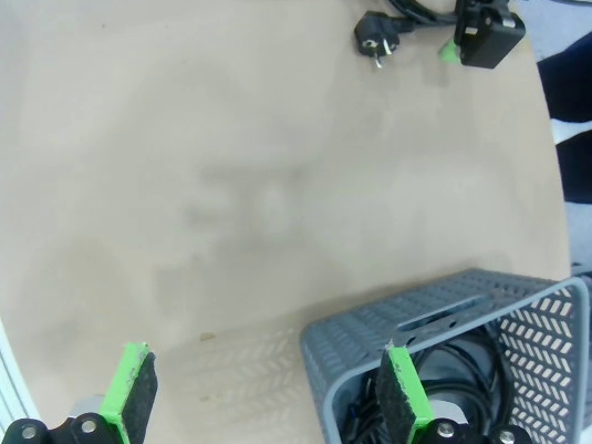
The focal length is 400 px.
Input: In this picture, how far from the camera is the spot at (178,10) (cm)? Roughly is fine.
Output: 31
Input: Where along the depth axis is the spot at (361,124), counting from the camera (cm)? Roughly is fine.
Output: 34
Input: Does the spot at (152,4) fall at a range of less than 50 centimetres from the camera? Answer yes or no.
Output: yes
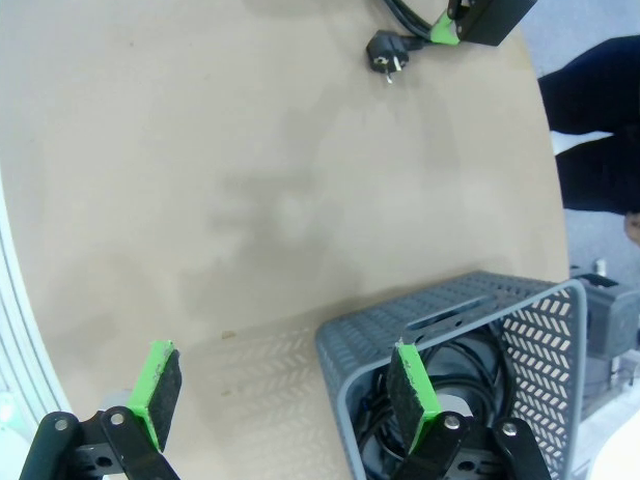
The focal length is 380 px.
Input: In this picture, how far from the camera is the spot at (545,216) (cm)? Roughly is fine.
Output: 39
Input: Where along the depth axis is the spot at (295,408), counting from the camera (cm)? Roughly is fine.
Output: 35
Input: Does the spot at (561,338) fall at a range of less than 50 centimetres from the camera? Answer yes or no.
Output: yes
